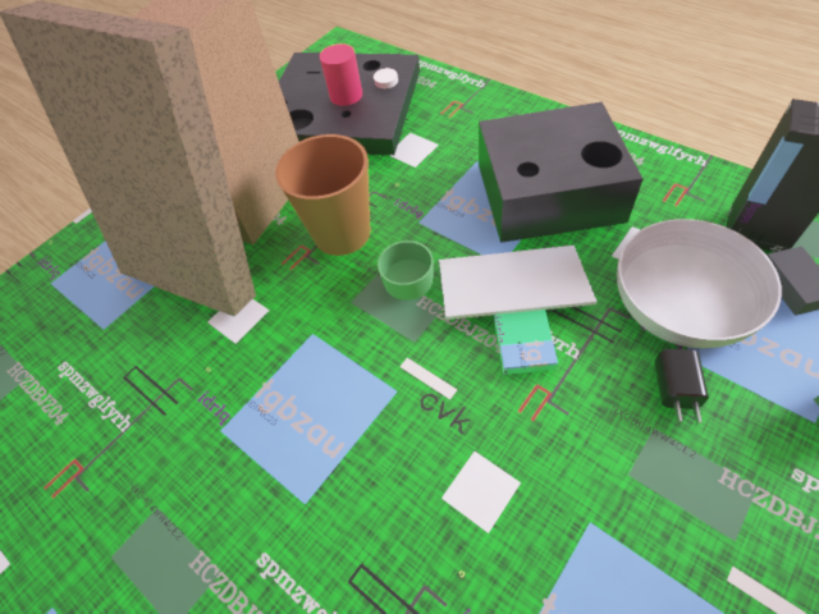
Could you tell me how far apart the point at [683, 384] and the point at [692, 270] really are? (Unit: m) 0.125
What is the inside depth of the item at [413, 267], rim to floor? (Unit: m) 0.022
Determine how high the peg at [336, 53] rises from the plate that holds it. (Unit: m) 0.050
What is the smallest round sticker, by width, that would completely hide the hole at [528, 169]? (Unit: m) 0.020
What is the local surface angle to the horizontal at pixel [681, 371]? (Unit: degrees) 1
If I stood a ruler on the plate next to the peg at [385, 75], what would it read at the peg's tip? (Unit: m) 0.008
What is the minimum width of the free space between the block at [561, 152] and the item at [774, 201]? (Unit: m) 0.082
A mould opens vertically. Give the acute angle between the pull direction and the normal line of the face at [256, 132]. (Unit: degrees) 90
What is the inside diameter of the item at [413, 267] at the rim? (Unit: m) 0.045
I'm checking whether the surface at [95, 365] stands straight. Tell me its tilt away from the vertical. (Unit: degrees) 90
